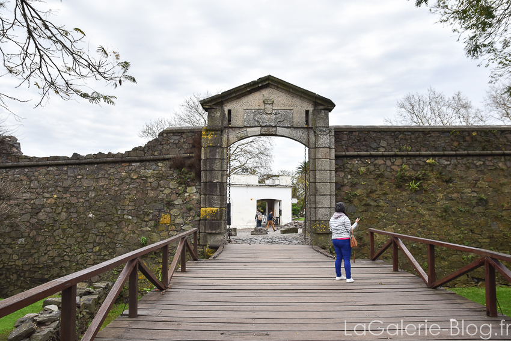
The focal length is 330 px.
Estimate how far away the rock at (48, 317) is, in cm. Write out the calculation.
Edge pixels: (36, 320), (61, 314)
True size: about 38.3 cm
Size in pixels = sqrt((61 - 36)^2 + (320 - 314)^2) = 26 px
Depth = focal length * true size / size in pixels = 330 * 38.3 / 26 = 486.1 cm
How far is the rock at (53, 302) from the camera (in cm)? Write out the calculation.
Edge pixels: (43, 302), (61, 302)
True size: about 32.4 cm
Size in pixels = 61 - 43 = 18 px
Depth = focal length * true size / size in pixels = 330 * 32.4 / 18 = 594.0 cm
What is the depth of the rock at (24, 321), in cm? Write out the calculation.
Edge pixels: (13, 325), (33, 319)
True size: about 30.5 cm
Size in pixels = sqrt((33 - 13)^2 + (325 - 319)^2) = 21 px
Depth = focal length * true size / size in pixels = 330 * 30.5 / 21 = 479.3 cm
